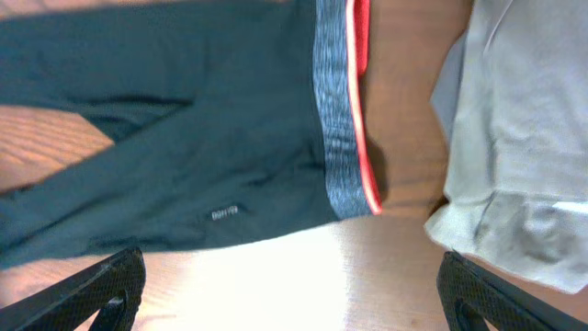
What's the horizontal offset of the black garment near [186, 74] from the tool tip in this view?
136 millimeters to the left
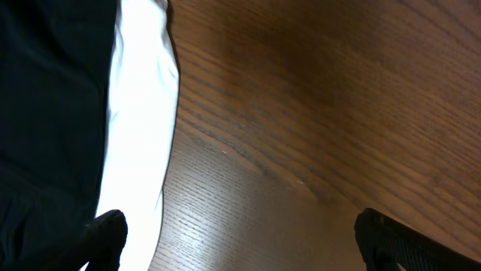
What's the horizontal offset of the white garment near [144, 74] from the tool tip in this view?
87 millimeters to the left
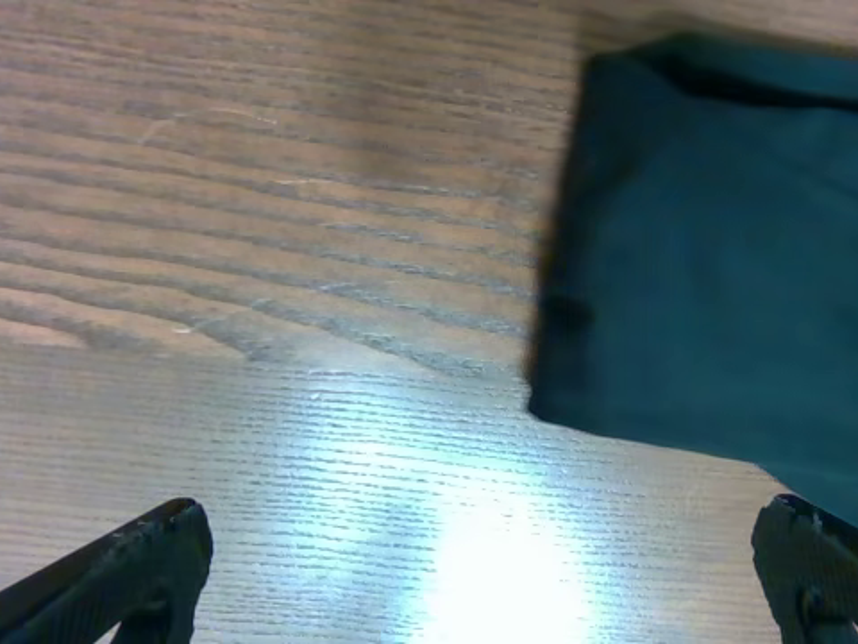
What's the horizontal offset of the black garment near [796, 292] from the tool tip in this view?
127 millimeters to the right
